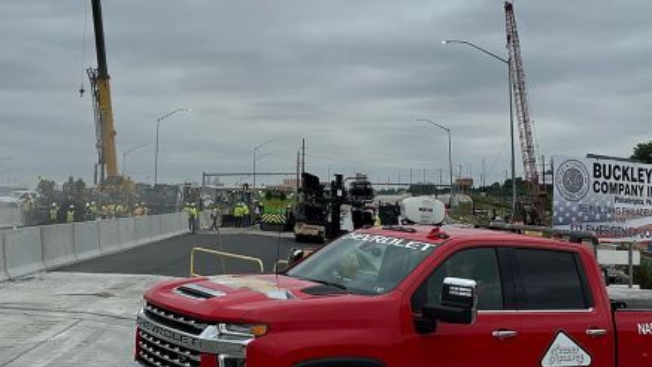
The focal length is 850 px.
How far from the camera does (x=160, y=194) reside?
214ft

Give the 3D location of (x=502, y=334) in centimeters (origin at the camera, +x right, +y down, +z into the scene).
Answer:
(119, 102, 566)

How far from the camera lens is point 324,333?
5.12m

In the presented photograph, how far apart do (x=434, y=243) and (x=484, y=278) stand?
1.39 feet

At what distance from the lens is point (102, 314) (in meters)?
14.0

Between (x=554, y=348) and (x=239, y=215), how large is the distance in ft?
167

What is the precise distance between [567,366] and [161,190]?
203ft

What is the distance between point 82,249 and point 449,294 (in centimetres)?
2215

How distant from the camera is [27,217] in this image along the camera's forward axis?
140 feet

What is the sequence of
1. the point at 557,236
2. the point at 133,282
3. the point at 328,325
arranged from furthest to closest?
the point at 133,282 → the point at 557,236 → the point at 328,325

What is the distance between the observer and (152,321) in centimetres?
573

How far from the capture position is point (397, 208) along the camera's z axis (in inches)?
820

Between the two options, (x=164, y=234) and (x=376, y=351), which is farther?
(x=164, y=234)

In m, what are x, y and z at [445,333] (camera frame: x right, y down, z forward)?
(0.78, 0.98, 5.47)

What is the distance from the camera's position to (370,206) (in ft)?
106

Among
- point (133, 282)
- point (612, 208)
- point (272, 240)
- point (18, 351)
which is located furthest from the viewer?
point (272, 240)

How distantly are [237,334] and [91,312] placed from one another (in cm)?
988

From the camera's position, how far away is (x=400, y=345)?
5318 mm

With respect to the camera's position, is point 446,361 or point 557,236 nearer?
point 446,361

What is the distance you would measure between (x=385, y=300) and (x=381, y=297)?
4 cm

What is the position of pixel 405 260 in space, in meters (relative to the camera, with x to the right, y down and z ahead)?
(0.55, 0.53, 5.81)

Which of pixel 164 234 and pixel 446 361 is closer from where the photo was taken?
pixel 446 361

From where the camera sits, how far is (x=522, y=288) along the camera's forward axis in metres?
5.99
